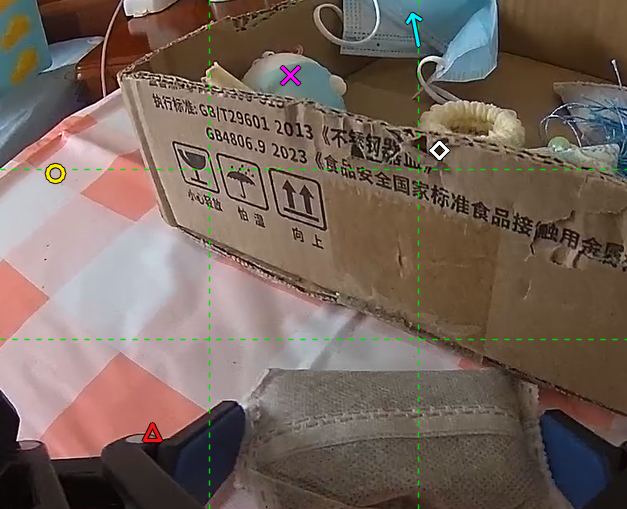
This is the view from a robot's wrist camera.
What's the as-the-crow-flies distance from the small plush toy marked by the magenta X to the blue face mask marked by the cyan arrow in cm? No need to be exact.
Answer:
Roughly 12 cm.
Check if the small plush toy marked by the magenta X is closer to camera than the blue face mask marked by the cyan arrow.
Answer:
yep
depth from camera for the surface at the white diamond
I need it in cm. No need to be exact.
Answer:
Roughly 13 cm.
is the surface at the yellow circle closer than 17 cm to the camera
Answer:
nope
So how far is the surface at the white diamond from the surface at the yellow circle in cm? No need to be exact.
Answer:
Roughly 26 cm in a straight line.
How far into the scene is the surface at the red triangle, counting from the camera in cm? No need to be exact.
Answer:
Looks like 17 cm.
